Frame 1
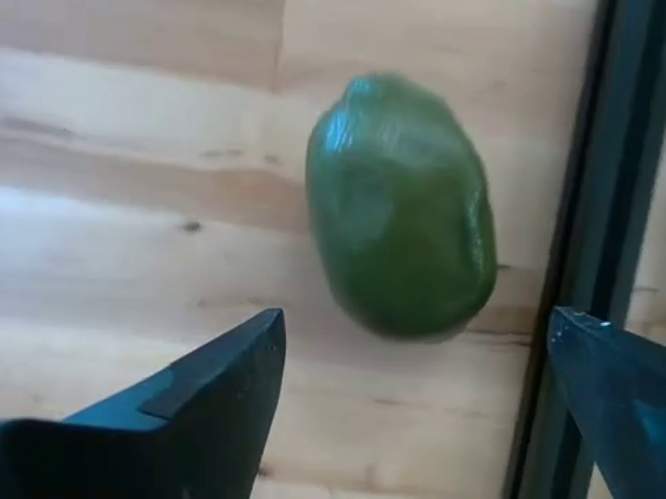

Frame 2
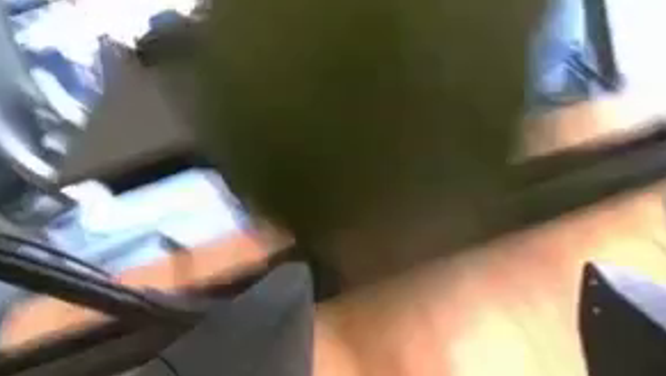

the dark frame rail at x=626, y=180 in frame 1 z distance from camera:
13 cm
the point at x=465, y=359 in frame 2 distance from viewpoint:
54 cm
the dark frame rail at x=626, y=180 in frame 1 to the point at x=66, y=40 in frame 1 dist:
18 cm
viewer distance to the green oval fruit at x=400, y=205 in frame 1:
10 cm
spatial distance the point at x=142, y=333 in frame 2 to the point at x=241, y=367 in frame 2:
64 cm
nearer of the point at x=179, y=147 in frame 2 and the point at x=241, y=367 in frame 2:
the point at x=241, y=367 in frame 2
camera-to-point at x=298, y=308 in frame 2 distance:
9 cm
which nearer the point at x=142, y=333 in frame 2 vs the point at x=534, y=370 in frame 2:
the point at x=534, y=370 in frame 2
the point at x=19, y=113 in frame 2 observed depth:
209 cm
